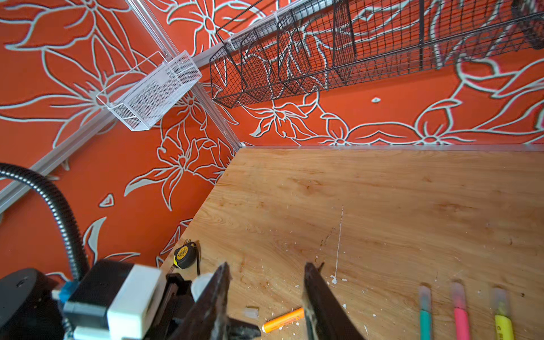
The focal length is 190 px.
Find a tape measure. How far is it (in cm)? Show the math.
Pixel: (186, 254)
Edges: (179, 247), (192, 263)
Apparent size = sqrt((192 - 179)^2 + (263 - 247)^2) = 21 px
Physical size ≈ 6.7 cm
Depth = focal length * physical size / apparent size = 190 * 6.7 / 21 = 60.6 cm
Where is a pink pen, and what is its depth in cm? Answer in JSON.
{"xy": [458, 291], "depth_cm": 30.8}
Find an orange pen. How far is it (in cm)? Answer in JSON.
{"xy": [295, 315], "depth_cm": 38.4}
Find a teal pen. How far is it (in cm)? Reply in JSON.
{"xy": [425, 318], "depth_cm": 30.1}
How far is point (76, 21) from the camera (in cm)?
51.7
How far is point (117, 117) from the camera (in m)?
0.569
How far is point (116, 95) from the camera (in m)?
0.592
